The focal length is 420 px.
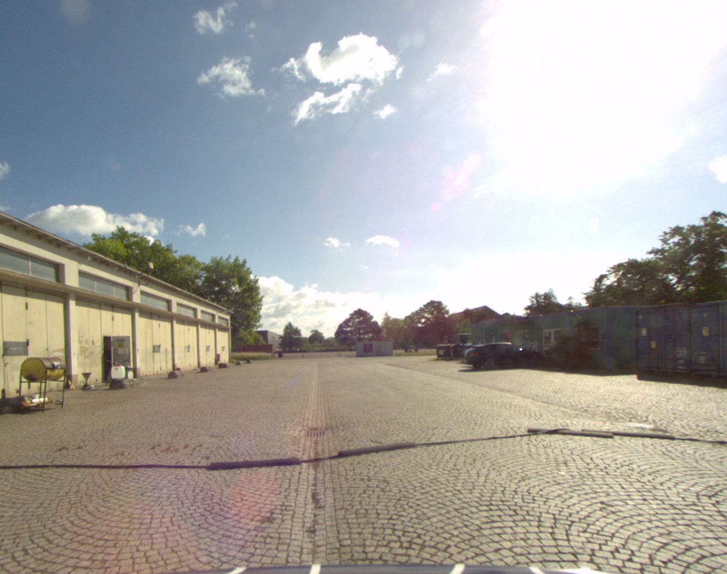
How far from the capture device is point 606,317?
21.6m

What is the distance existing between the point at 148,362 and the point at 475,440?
2087 cm

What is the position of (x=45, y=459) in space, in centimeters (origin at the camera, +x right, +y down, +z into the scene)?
(-488, 261, 565)

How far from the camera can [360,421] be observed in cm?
929

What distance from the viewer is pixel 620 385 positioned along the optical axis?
15135mm

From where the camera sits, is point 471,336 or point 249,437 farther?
point 471,336

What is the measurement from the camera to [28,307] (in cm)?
1312

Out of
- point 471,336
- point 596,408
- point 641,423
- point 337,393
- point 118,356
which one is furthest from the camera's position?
point 471,336

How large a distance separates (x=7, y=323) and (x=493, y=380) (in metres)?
18.1

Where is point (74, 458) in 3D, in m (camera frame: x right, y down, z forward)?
(-4.43, 2.58, 5.69)

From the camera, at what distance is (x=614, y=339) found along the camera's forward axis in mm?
21405

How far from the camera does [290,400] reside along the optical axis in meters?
13.1

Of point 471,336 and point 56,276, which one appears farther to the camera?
point 471,336

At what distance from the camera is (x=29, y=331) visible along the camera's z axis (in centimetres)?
1304

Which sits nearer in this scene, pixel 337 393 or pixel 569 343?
pixel 337 393

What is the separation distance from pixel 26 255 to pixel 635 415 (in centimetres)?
1804

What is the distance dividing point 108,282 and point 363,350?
182 feet

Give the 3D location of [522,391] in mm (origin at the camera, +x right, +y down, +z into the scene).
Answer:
(5275, 3621, 14788)

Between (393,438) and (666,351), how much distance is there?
1498 cm

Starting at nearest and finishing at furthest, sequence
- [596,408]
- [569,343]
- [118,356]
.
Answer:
1. [596,408]
2. [118,356]
3. [569,343]

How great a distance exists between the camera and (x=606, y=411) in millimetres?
10304

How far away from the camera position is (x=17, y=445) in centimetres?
647

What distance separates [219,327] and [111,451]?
34.3 m
